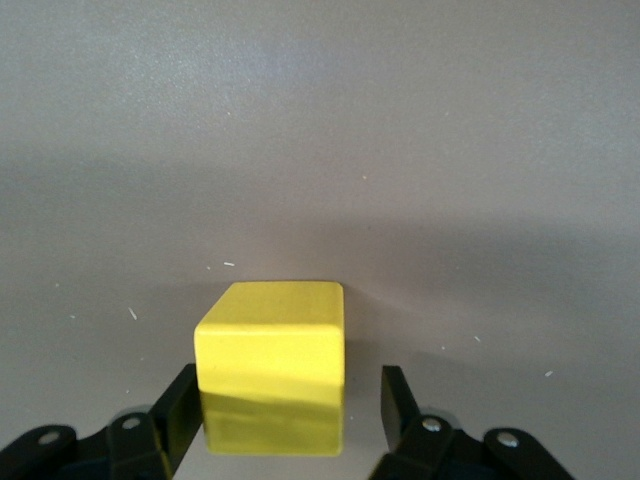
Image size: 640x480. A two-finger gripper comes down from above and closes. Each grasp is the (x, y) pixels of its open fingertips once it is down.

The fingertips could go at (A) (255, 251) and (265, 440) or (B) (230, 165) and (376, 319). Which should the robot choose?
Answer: A

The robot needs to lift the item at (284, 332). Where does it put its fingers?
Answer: [[230, 266], [348, 418]]

